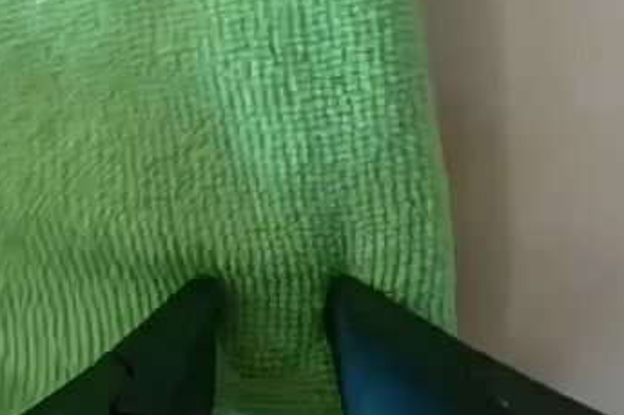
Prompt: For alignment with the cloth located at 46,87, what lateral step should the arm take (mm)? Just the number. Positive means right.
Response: -45

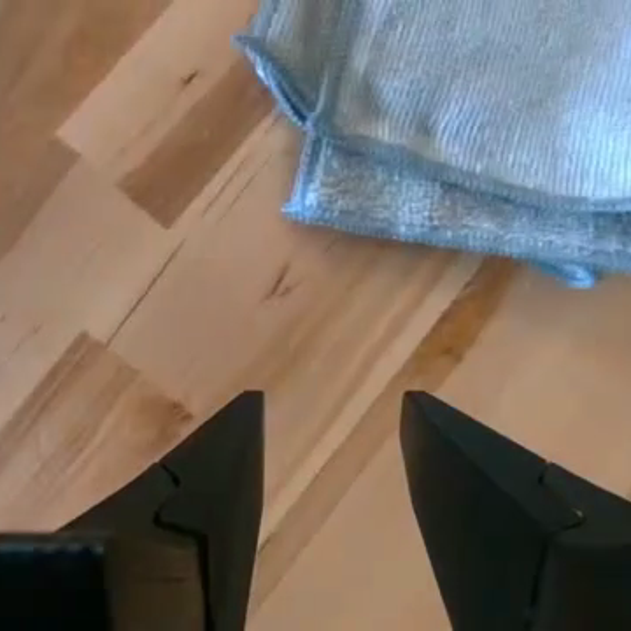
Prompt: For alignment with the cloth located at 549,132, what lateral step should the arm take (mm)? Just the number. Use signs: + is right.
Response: 72

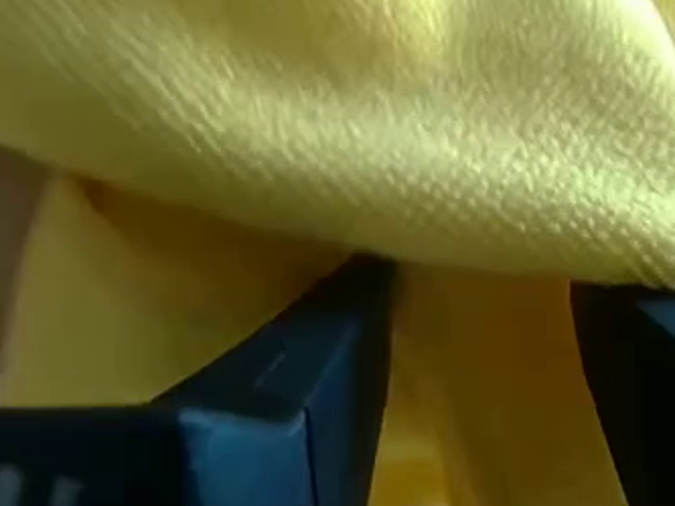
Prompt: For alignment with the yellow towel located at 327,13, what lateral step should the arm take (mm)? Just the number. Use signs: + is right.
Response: -24

